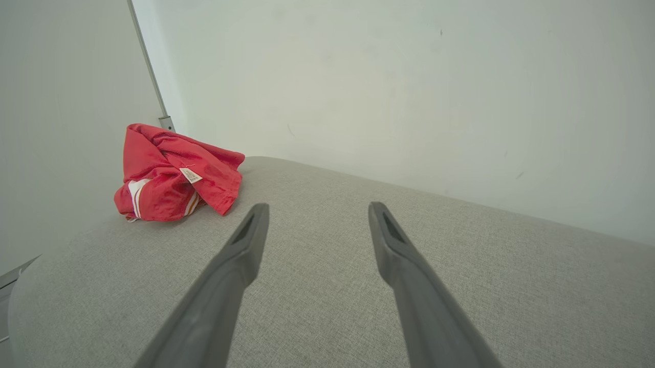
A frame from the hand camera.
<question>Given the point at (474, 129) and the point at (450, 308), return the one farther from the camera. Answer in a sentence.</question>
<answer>The point at (474, 129) lies farther out.</answer>
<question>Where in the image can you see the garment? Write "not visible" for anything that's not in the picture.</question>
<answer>(174, 176)</answer>
